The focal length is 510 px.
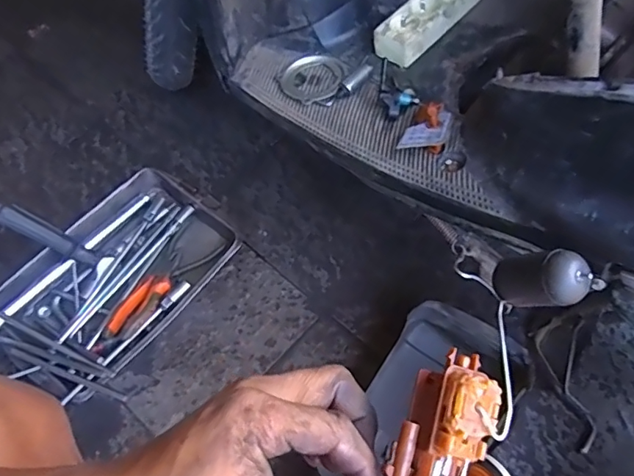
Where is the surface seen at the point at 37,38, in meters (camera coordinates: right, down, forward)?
(-0.586, -0.418, 1.116)

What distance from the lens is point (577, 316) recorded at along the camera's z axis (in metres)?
0.69

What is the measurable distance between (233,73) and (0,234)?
1.703 ft

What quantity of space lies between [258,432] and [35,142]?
3.101ft

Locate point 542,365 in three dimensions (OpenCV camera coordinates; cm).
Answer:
(32.9, 18.6, 71.5)

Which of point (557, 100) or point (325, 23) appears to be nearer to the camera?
point (557, 100)

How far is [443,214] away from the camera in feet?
1.79

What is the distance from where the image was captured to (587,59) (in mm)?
412

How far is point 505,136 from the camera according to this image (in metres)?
0.49

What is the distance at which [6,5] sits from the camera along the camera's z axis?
4.377 ft

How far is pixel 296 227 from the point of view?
0.86 meters

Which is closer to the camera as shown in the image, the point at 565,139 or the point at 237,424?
the point at 237,424

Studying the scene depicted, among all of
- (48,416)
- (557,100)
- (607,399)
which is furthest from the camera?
(607,399)

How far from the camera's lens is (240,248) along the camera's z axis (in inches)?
33.20

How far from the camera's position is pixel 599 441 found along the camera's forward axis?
2.180 ft

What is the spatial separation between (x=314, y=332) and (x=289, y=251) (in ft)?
0.48

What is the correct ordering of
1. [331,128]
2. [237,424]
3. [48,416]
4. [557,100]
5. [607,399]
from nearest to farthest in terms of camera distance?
1. [237,424]
2. [48,416]
3. [557,100]
4. [331,128]
5. [607,399]

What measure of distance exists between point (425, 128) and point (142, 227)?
0.51 m

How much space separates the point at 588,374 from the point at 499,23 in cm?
50.9

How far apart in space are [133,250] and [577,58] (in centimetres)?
68.0

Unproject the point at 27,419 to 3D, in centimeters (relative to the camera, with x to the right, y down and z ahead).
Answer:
(-19.6, 12.4, 35.1)

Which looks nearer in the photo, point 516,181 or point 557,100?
point 557,100

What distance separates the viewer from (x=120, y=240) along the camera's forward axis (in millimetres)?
845
